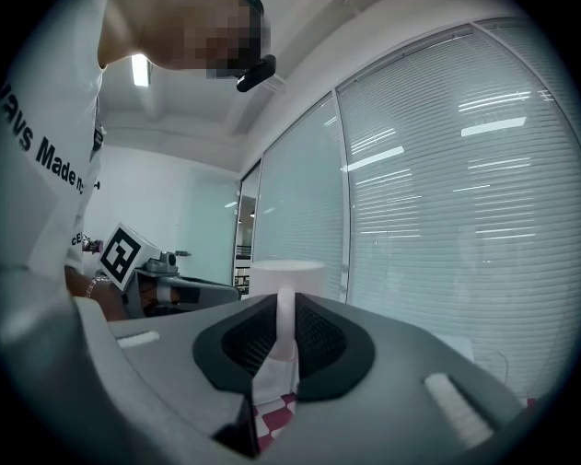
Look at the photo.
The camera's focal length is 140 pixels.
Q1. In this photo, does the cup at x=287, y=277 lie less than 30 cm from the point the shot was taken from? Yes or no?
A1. yes

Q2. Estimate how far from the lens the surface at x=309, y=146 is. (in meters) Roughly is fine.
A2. 0.96 m

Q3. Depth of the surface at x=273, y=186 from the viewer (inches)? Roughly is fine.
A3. 54 in

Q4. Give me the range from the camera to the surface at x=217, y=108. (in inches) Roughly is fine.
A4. 78 in

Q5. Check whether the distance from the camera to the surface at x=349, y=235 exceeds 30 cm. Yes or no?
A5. yes

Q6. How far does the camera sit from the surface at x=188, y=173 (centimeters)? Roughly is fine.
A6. 206 cm

